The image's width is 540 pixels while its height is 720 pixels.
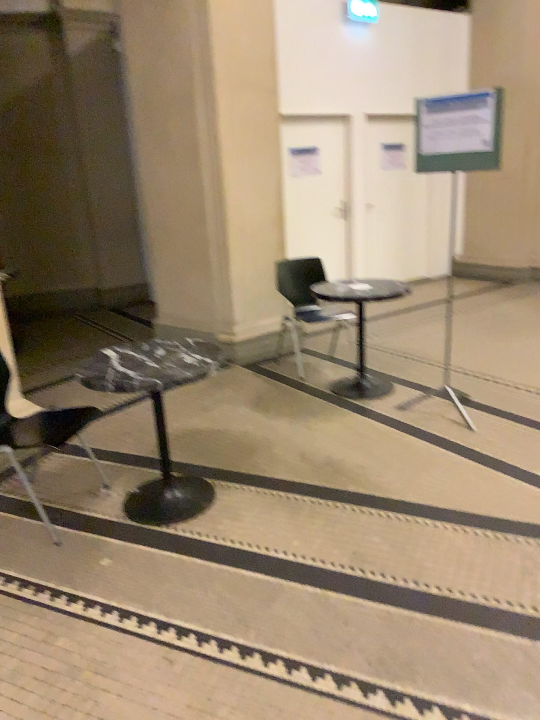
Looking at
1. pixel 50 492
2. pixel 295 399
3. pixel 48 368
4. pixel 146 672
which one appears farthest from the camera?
pixel 48 368

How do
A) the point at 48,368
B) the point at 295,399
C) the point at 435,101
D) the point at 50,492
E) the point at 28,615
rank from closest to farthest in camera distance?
the point at 28,615, the point at 50,492, the point at 435,101, the point at 295,399, the point at 48,368

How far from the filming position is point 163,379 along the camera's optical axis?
102 inches

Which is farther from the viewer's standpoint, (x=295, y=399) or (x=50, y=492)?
(x=295, y=399)

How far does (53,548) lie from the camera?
2.54 meters

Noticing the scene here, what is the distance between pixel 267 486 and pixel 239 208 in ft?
8.27

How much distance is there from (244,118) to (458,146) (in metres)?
1.88

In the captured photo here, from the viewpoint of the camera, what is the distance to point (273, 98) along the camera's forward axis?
462 cm

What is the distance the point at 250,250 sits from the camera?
4.86 metres

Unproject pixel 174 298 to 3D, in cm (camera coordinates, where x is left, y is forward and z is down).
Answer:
(78, 493, -44)

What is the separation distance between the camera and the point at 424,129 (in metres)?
3.28

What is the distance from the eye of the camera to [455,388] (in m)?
4.11

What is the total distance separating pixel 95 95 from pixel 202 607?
4.18m

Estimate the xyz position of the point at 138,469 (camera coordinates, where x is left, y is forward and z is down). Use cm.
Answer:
(69, 313, 62)

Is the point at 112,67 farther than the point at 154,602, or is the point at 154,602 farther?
the point at 112,67

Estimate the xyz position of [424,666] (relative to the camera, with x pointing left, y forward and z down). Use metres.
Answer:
(-0.48, 1.83, 0.96)

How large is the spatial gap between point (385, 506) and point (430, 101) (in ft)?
7.07

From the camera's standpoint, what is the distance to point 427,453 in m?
3.20

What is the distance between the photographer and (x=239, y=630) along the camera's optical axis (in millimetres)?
2023

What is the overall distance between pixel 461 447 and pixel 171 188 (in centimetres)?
291

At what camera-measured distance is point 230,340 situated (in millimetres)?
4918

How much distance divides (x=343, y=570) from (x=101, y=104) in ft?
13.7
